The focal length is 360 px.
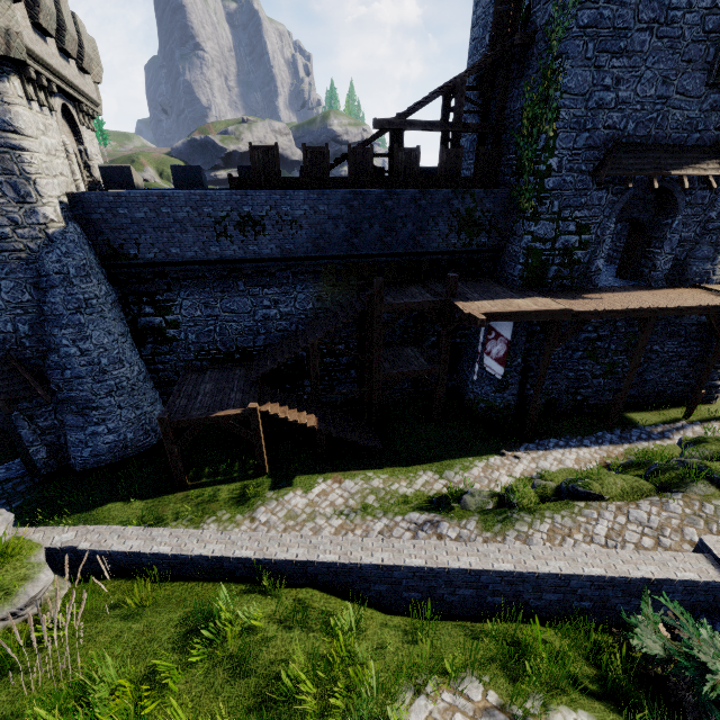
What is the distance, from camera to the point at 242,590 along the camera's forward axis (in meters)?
6.16

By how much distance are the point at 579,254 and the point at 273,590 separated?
16870 mm

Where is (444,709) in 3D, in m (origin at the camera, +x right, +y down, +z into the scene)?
(1.07, 4.39, 4.52)

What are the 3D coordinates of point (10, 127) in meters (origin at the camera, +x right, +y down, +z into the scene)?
(-10.36, -6.89, 10.68)

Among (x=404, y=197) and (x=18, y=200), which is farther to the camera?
(x=404, y=197)

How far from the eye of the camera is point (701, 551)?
6.49 meters

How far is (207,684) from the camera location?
15.4ft

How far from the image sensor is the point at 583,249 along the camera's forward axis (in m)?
15.6

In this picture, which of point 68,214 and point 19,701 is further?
point 68,214

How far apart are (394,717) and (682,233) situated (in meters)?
20.4

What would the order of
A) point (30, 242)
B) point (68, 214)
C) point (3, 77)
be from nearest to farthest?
point (3, 77)
point (30, 242)
point (68, 214)

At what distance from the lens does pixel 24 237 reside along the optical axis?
11812 millimetres

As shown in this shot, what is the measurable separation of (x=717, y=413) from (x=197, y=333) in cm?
2501

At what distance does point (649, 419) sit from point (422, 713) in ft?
60.1

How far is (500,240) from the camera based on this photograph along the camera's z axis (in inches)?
672

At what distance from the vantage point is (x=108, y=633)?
5.23 metres

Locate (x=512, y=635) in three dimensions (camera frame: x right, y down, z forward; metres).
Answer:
(2.43, 4.39, 5.75)

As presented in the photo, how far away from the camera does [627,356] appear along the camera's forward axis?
17453 mm

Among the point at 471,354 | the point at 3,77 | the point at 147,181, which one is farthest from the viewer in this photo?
the point at 147,181

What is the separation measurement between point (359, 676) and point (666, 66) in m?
20.1

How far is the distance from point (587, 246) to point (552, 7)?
8.68 meters

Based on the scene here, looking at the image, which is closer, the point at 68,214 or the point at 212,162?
the point at 68,214

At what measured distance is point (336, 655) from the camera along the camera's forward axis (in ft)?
16.6
